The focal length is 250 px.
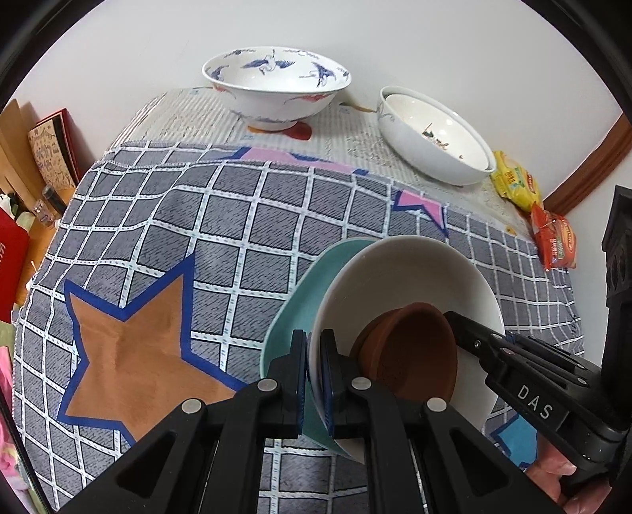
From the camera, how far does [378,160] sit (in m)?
0.293

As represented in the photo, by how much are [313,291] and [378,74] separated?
0.375m

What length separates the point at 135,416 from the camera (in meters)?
0.111

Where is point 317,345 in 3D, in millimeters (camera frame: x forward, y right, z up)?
(97, 1, -37)

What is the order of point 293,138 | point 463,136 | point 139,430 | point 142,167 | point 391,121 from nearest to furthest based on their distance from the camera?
point 139,430
point 142,167
point 391,121
point 293,138
point 463,136

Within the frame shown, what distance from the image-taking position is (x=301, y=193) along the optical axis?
0.687 ft

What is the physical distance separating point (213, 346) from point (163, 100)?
0.389 meters

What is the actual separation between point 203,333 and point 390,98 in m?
0.373

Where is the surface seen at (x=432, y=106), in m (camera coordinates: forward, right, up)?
(0.326, 0.199, 0.262)

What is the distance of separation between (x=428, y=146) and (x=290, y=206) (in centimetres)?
17.2

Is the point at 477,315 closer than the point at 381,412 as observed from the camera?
No

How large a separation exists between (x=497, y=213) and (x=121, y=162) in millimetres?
550

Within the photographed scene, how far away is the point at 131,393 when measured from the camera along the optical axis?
116mm

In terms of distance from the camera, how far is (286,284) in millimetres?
189

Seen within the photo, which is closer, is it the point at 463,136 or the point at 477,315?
the point at 477,315

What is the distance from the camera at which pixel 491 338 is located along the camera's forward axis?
0.098 m

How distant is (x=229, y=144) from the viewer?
0.250m

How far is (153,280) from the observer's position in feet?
0.499

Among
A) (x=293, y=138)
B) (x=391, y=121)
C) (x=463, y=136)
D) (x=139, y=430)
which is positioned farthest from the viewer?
(x=463, y=136)

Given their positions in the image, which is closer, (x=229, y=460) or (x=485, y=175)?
(x=229, y=460)

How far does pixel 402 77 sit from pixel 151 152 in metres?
0.386

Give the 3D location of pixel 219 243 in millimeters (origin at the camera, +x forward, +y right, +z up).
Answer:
(183, -76, 11)

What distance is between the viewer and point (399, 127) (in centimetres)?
24.6
